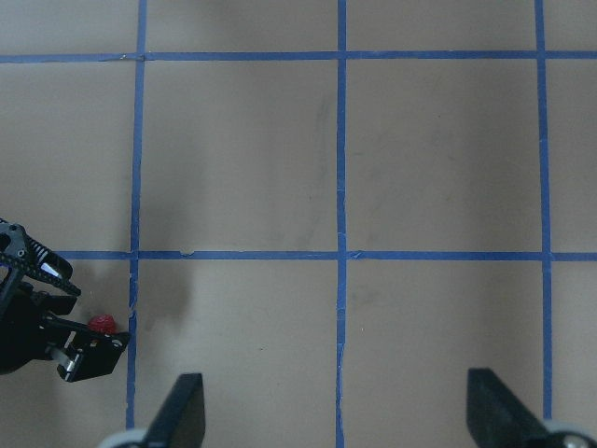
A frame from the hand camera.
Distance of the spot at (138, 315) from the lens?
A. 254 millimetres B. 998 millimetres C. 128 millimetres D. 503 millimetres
D
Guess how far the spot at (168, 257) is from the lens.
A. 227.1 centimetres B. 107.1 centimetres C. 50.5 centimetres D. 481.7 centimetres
C
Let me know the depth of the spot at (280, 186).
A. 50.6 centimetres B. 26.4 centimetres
A
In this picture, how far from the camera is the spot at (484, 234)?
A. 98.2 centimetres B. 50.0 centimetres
B
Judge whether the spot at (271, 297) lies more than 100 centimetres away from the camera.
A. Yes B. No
B
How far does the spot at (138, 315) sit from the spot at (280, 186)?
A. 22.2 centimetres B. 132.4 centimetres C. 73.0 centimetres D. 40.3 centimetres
A
